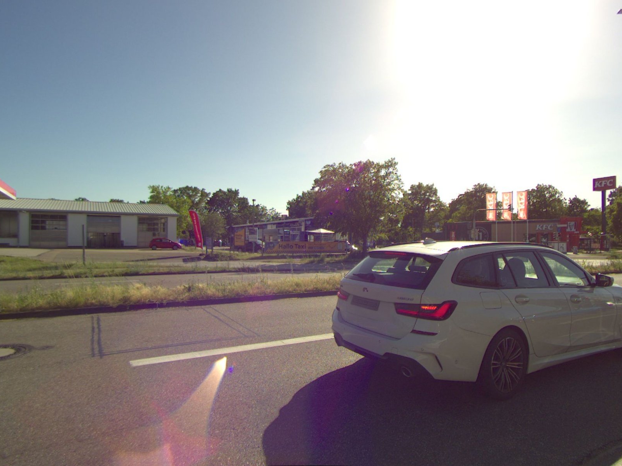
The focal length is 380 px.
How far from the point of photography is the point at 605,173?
78.4m

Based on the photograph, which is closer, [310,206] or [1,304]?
[1,304]

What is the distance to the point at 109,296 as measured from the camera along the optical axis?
7.79m

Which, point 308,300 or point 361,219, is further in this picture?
point 361,219

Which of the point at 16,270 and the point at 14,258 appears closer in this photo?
the point at 16,270

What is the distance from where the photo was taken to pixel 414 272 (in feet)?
12.0

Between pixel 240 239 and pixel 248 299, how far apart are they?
89.3ft

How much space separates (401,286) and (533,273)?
1.80m

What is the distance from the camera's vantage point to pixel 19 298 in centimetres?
727

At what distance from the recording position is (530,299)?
386 cm

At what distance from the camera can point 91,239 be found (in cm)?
5057

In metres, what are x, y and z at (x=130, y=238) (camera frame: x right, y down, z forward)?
(-24.59, 0.73, 52.24)

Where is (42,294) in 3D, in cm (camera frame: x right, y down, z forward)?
(-523, 116, 748)

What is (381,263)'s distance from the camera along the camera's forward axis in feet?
13.5

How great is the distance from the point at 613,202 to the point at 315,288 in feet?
227

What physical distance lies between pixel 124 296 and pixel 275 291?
333cm

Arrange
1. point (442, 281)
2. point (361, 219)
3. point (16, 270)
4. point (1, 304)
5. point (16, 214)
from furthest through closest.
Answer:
point (16, 214), point (361, 219), point (16, 270), point (1, 304), point (442, 281)

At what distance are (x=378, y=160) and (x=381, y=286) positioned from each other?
31.2 metres

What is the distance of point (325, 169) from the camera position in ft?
103

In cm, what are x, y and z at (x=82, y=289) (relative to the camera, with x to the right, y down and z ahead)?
(-469, 112, 789)

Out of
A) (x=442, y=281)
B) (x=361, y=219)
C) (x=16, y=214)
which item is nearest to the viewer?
(x=442, y=281)

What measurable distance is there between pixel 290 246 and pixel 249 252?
159 inches

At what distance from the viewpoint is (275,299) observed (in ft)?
28.6
